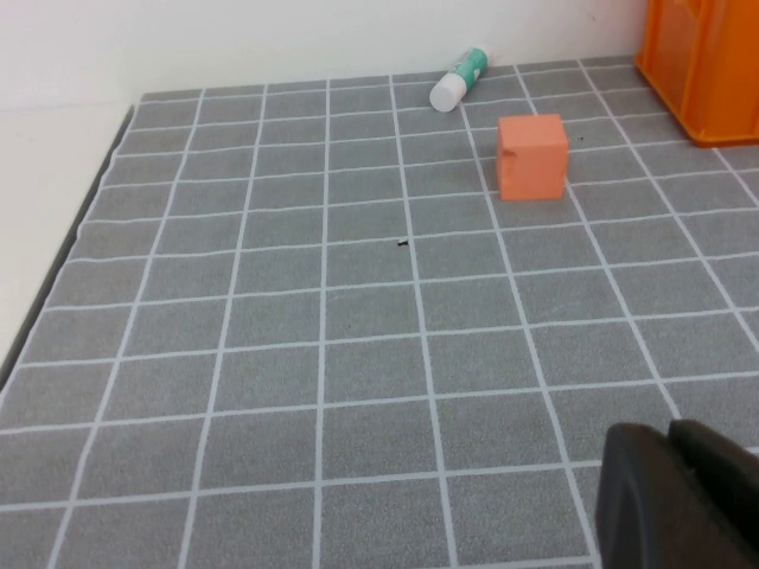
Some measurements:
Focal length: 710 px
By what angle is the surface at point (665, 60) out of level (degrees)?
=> 88
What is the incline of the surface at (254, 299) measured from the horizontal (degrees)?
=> 0
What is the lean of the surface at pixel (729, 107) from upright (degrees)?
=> 2
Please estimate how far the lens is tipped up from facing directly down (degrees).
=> 51
